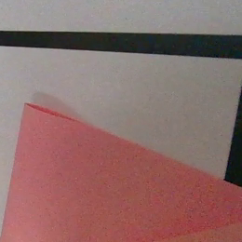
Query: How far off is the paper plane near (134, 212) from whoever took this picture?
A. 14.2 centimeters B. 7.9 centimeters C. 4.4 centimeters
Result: B
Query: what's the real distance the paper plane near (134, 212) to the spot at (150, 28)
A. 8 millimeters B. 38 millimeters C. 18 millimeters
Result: B
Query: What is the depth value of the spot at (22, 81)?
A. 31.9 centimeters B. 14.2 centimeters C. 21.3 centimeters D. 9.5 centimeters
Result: D
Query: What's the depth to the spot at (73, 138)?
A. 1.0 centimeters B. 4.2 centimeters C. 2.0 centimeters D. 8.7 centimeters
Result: D
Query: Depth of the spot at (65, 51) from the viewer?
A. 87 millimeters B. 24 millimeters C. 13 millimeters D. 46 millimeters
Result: A
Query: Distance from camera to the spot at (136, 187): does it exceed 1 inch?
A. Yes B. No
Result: A
